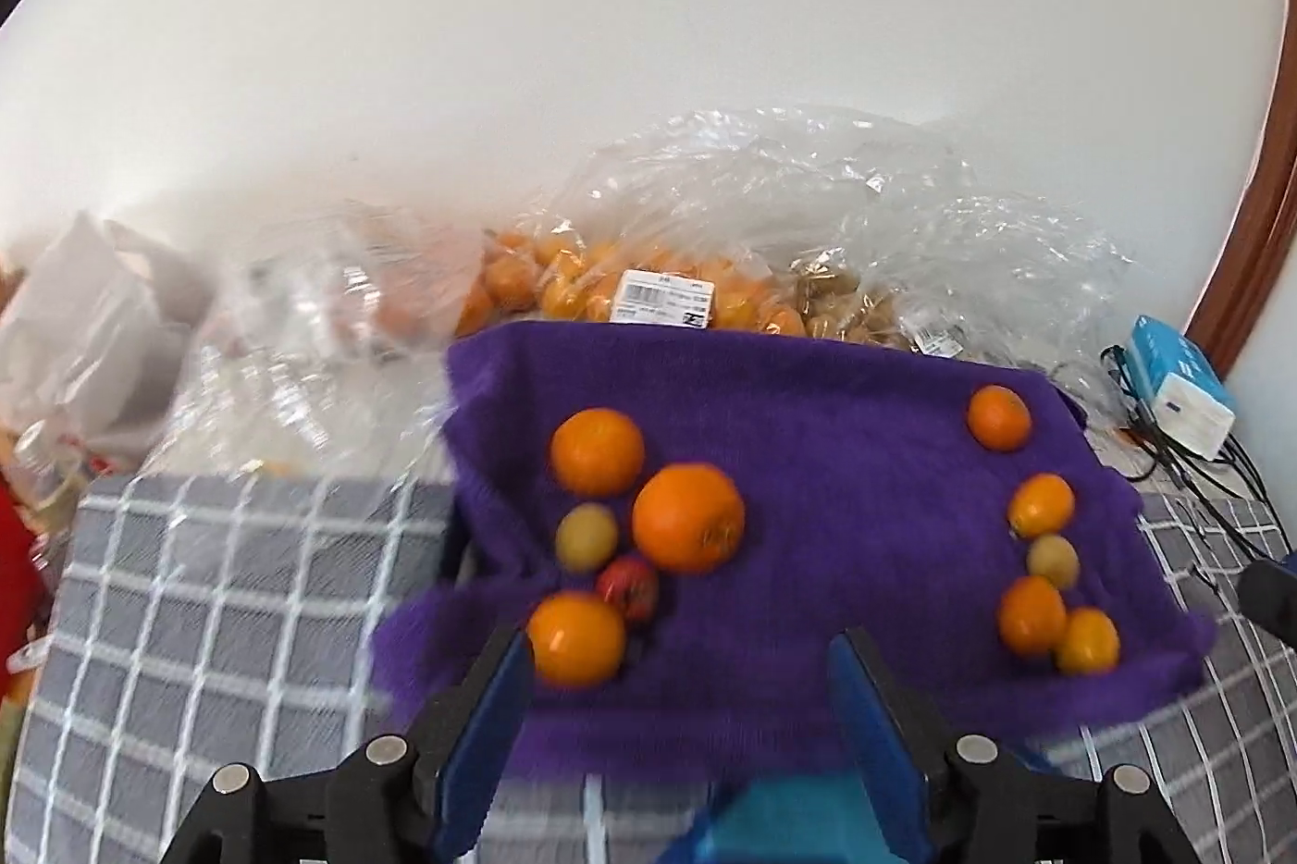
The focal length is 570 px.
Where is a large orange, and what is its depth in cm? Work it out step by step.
Pixel: (687, 511)
Opposite edges: (632, 518), (745, 518)
Span in pixels = 745 - 632 = 113 px
Physical span ≈ 4.2 cm
Distance = focal length × physical span / span in pixels = 570 × 4.2 / 113 = 21.2 cm
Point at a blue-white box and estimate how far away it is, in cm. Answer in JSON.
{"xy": [1165, 386], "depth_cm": 34.8}
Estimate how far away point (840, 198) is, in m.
0.343
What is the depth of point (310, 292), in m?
0.243
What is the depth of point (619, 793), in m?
0.168
